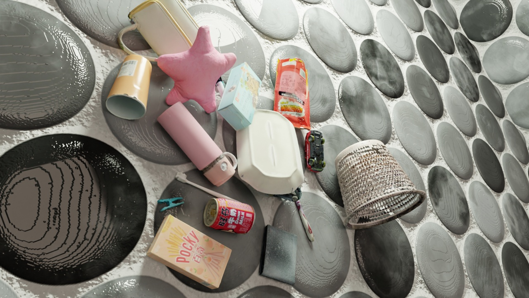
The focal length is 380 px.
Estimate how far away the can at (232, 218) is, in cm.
81.3
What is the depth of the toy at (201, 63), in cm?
85.4
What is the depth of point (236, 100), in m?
0.918
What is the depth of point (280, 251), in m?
0.878
